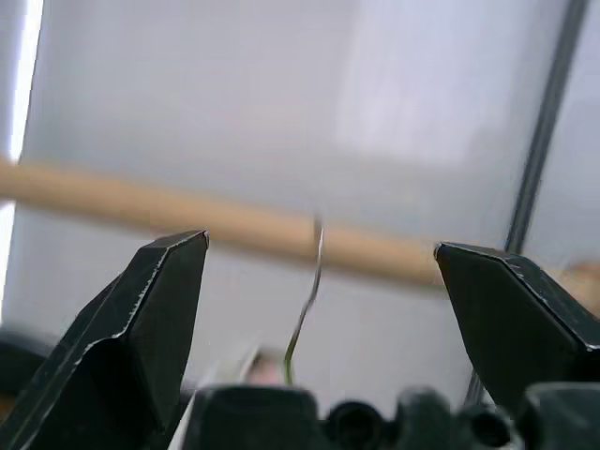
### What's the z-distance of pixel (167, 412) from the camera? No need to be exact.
0.07 meters

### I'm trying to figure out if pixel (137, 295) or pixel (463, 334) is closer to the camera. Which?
pixel (137, 295)

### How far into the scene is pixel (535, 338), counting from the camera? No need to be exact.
0.07 meters

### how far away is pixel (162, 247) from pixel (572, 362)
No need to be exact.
0.08 meters

